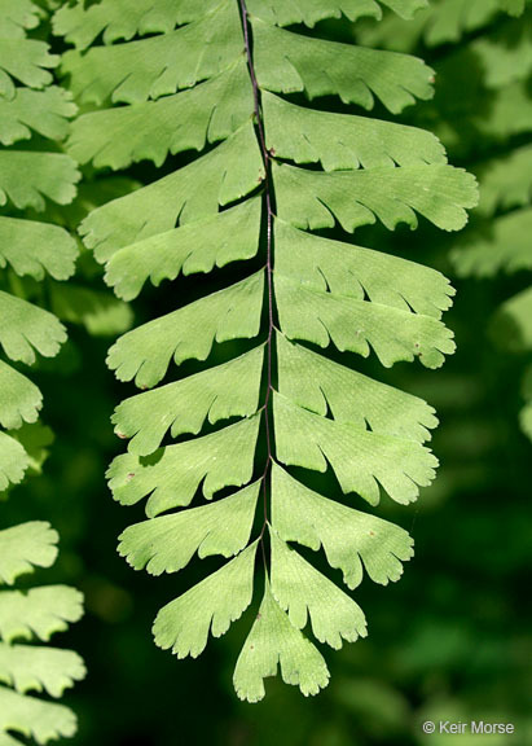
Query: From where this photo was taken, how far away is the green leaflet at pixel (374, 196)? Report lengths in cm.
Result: 11
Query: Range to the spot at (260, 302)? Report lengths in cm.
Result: 11
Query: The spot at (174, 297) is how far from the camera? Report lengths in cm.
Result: 15
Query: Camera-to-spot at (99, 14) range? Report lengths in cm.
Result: 12
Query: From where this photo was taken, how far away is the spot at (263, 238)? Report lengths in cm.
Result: 11
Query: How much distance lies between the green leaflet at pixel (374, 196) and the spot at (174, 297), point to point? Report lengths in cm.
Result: 5
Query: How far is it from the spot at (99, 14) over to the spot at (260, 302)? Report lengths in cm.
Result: 3
